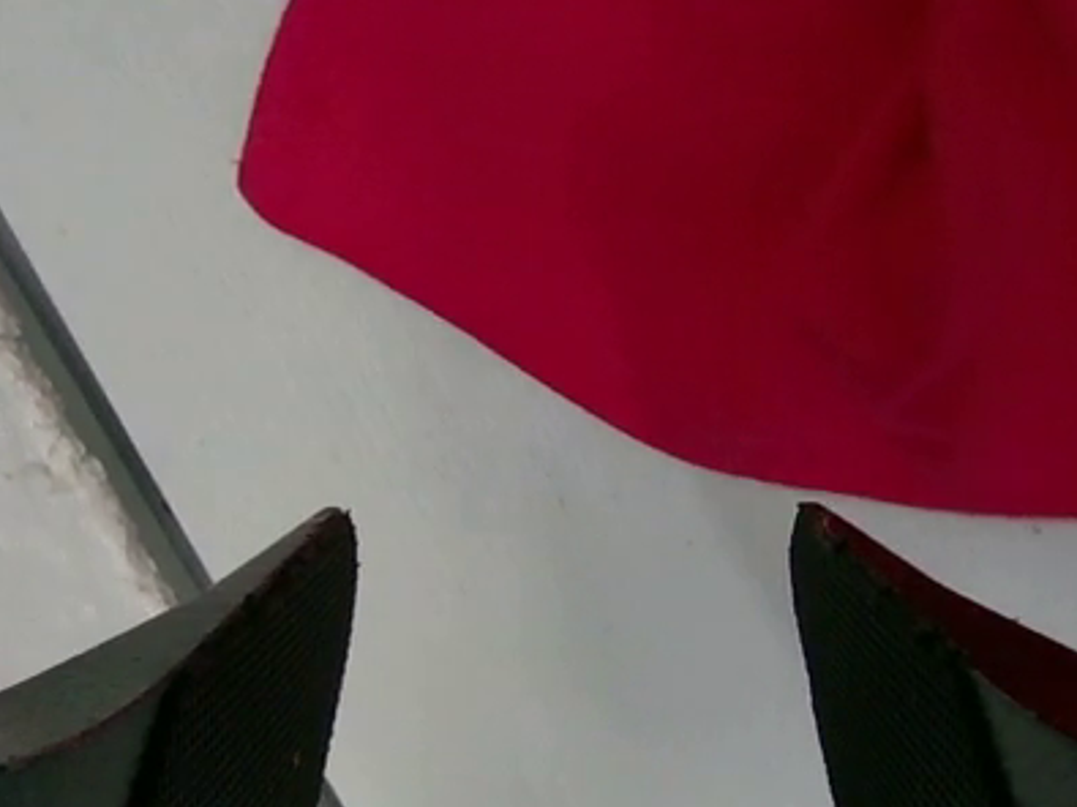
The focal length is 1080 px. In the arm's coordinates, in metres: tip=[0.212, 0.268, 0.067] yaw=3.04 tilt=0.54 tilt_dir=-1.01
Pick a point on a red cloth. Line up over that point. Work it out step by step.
Red cloth: at (906, 102)
Going straight down, the gripper lands at: (685, 345)
Error right in the picture ≈ 0.033 m
Error up in the picture ≈ 0.048 m
Picture right, in the arm's axes = (cos(yaw), sin(yaw)) = (cos(3.04), sin(3.04)) = (-0.995, 0.101)
Picture up, in the arm's axes = (-sin(yaw), cos(yaw)) = (-0.101, -0.995)
Move = error right · picture right + error up · picture up = 0.033 · (-0.995, 0.101) + 0.048 · (-0.101, -0.995) = (-0.038, -0.044) m
Target = tip + move = (0.212, 0.268) + (-0.038, -0.044) = (0.174, 0.224) m
Length of the move = √((-0.038)² + (-0.044)²) = 0.058 m
Already lined up (within 0.02 m)? 0.058 ≥ 0.02, so no
